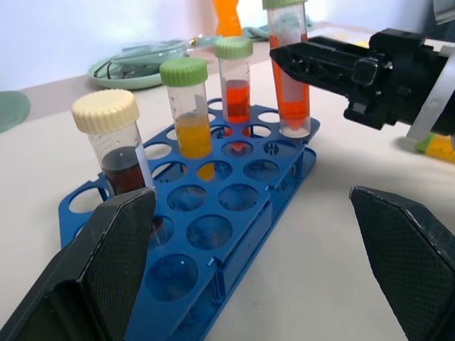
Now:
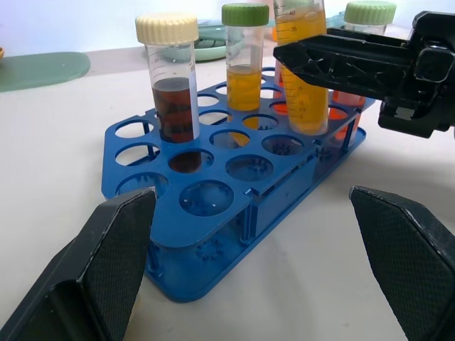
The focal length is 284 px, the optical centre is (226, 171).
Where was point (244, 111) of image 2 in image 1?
[197, 159]
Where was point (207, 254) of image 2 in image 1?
[182, 322]
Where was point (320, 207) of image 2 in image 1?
[282, 244]
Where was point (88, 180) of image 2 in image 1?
[49, 254]
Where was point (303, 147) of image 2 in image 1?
[258, 196]
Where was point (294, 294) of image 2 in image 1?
out of view
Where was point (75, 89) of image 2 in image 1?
[18, 140]
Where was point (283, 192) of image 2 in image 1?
[245, 246]
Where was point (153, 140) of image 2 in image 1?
hidden
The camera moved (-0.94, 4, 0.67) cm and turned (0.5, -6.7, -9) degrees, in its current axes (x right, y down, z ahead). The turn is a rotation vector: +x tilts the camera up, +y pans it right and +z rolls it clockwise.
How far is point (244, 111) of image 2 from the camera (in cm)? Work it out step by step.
In image 1: (197, 159)
Lens distortion: small
Corrected for the turn = (197, 159) rotated by (-0.5, 6.7, 9) degrees = (232, 160)
Parallax in y = 160 - 111 = 49 px
Pixels from centre = 160 - 171 = -11 px
Depth = (focal length × move down - pixels from centre × move ahead) / parallax = (284 × 4 - (-11) × 0.67) / 49 = (1136 - (-7.37)) / 49 = 1143.37 / 49 = 23.3 cm
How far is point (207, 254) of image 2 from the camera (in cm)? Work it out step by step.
In image 1: (182, 322)
Lens distortion: small
Corrected for the turn = (182, 322) rotated by (-0.5, 6.7, 9) degrees = (192, 317)
Parallax in y = 317 - 254 = 63 px
Pixels from centre = 317 - 171 = 146 px
Depth = (focal length × move down - pixels from centre × move ahead) / parallax = (284 × 4 - 146 × 0.67) / 63 = (1136 - 97.82) / 63 = 1038.18 / 63 = 16.5 cm
